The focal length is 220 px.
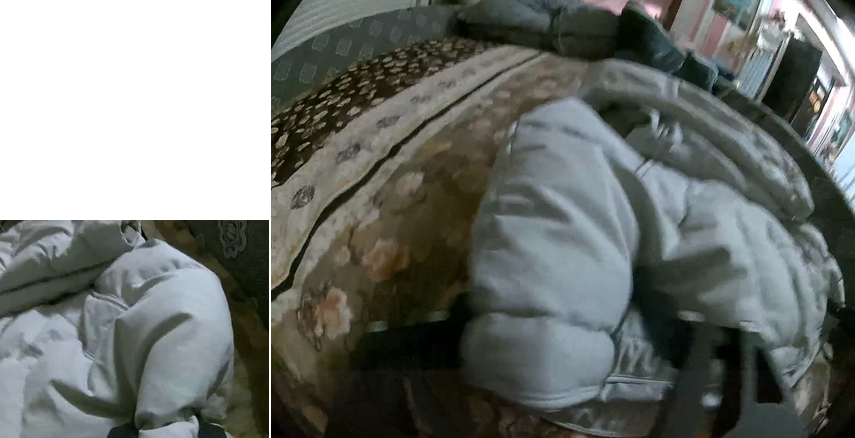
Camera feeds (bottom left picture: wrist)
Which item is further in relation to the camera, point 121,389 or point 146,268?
point 146,268

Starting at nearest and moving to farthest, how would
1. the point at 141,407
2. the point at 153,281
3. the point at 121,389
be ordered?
the point at 141,407
the point at 121,389
the point at 153,281

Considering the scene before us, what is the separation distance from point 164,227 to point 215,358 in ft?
1.358

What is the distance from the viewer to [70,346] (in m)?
0.169

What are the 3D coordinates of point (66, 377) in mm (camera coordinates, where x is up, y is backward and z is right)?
(-30, -137, -45)

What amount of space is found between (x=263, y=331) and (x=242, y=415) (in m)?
0.099

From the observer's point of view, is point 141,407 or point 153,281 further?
point 153,281

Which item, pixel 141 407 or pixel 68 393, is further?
pixel 68 393

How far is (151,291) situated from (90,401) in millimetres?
78

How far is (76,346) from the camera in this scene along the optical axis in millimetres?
168

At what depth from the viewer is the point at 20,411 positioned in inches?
5.57

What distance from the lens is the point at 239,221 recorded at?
9.16 inches

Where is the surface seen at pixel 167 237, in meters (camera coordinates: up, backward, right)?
(0.180, -0.406, 0.059)

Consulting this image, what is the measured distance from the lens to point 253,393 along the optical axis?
167 millimetres

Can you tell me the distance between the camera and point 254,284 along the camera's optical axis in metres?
0.220

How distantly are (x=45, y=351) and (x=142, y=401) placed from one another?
0.353ft

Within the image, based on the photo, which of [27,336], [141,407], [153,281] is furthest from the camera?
[27,336]

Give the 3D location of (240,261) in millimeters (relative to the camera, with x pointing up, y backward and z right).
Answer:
(86, -241, 127)

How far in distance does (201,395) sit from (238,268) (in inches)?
8.29

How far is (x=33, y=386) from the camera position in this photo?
149 millimetres

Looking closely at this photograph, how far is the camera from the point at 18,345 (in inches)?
7.46

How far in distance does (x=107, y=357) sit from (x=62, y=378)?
0.109 ft

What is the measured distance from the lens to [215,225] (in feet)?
0.968
